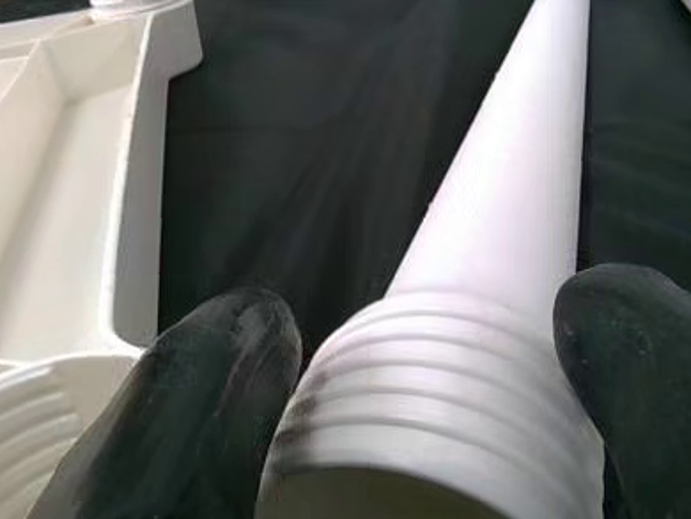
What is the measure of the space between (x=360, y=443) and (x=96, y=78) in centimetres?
34.1

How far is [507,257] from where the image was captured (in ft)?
0.479

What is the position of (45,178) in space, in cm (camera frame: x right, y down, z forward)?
(-12.6, -3.4, 30.3)

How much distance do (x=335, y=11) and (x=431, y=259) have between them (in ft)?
1.128

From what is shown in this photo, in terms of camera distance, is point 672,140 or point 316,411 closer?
point 316,411

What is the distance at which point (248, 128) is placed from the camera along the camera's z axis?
0.325m

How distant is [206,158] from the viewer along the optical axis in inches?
11.97

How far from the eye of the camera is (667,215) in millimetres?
228

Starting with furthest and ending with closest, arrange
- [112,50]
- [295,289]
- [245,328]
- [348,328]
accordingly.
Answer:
[112,50]
[295,289]
[348,328]
[245,328]

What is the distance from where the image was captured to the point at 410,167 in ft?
0.831

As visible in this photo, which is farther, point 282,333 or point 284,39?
point 284,39

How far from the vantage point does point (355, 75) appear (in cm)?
35.2

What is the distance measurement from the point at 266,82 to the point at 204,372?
31.6 centimetres

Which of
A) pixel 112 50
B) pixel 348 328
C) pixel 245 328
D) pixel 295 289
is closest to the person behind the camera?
pixel 245 328

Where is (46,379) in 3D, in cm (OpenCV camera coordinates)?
(-5.2, 2.1, 12.6)

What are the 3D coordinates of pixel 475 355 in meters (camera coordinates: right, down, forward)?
(0.019, 0.014, 0.102)

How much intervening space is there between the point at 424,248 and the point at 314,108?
0.189m

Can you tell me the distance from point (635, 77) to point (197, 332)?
29.3 cm

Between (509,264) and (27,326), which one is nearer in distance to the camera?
(509,264)

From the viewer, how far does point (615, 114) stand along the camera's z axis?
28.9 cm

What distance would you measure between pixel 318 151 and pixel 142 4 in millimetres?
180

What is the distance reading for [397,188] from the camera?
0.244m

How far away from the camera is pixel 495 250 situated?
5.82 inches
